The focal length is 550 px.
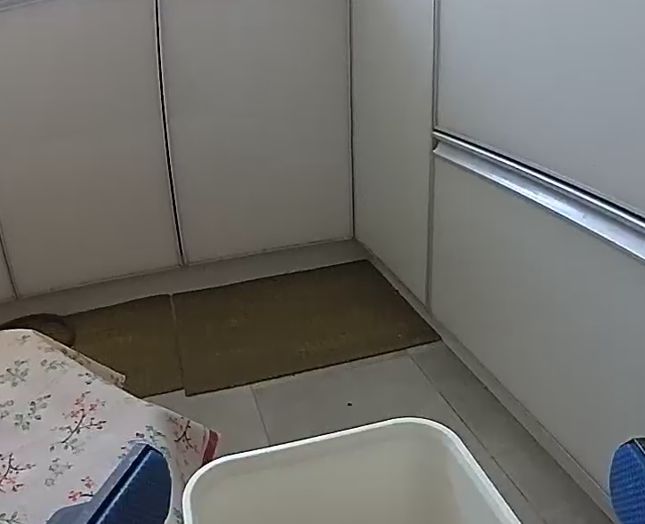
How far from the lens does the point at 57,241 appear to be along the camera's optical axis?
108.3 cm

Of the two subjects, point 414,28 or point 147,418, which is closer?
point 147,418

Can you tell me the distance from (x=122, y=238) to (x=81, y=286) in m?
0.15

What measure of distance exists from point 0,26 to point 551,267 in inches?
41.73

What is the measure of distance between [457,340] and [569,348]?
0.37 m

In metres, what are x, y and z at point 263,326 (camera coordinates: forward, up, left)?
(1.109, -0.128, 0.120)

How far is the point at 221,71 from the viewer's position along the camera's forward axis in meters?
1.05

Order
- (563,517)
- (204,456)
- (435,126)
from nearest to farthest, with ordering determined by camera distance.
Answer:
(204,456)
(563,517)
(435,126)

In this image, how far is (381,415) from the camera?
83.7cm

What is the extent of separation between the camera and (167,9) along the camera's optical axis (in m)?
0.97

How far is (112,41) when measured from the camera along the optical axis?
96.6cm

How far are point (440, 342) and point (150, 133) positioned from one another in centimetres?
71.1

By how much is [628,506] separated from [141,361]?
1.02m

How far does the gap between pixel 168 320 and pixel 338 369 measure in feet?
1.36

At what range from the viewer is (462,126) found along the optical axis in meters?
0.74

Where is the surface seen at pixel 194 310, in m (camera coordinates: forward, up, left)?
(1.178, -0.102, 0.281)

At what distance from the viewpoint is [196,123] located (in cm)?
108.2

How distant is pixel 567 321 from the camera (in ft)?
1.89

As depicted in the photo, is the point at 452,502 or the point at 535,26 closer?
the point at 452,502

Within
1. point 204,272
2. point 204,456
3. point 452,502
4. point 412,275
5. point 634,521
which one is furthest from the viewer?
point 204,272

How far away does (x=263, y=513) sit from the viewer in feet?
1.38

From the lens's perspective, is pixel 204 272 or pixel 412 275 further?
pixel 204 272

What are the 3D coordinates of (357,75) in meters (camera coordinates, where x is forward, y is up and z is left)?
(1.111, 0.394, -0.066)
